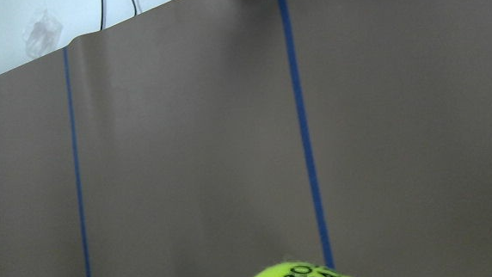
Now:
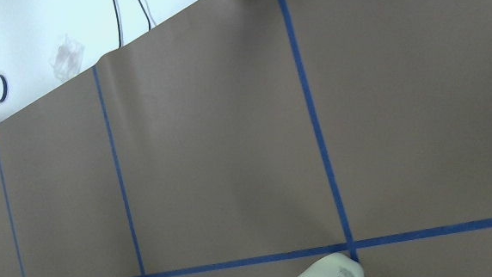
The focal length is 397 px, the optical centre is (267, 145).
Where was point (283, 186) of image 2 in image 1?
[258, 213]
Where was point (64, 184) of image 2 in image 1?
[17, 174]
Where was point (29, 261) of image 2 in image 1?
out of view
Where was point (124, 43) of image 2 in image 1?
[105, 26]
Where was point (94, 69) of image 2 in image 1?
[64, 50]
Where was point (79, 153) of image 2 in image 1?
[37, 142]
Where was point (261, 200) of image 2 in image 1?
[232, 225]
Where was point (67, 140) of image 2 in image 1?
[26, 126]
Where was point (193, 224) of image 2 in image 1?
[152, 241]
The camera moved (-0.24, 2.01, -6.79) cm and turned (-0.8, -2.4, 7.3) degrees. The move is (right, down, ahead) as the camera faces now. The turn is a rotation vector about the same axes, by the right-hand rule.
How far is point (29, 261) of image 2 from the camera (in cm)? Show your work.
Match in image 1: out of view, so can't triangulate
Estimated depth ~ 90.1 cm
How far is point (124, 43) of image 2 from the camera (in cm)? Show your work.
Match in image 1: (105, 26)
Lens distortion: small
Corrected for the turn = (105, 26) rotated by (0.8, 2.4, -7.3) degrees = (110, 42)
Shift in x = 110 - 124 = -14 px
Pixels from centre = 110 - 267 = -157 px
Depth = (focal length * move right - pixels from centre * move ahead) / shift = (397 * (-0.24) - (-157) * (-6.79)) / (-14) = (-95.28 - 1066.03) / (-14) = -1161.31 / (-14) = 83.0 cm
